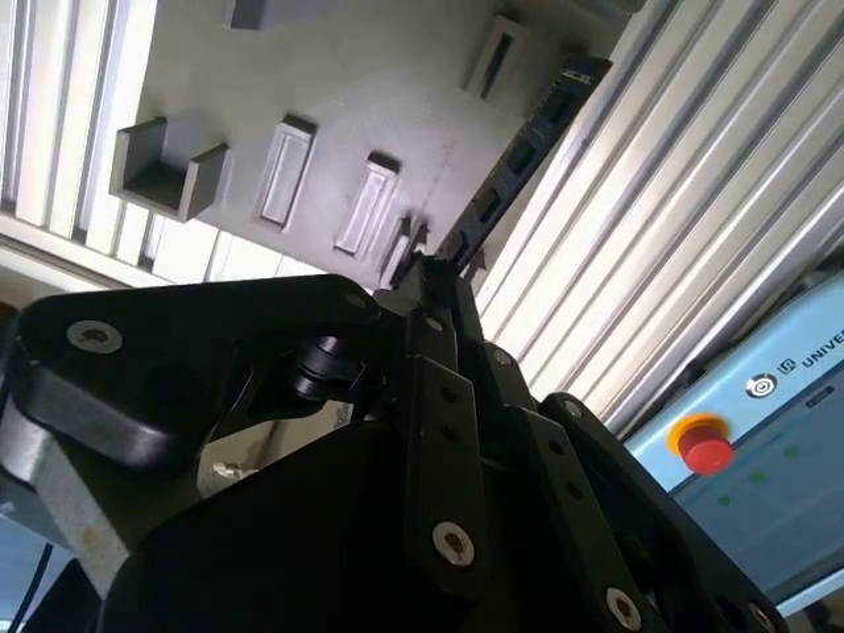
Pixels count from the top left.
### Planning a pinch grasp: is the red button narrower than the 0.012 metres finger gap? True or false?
false

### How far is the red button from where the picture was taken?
0.311 metres

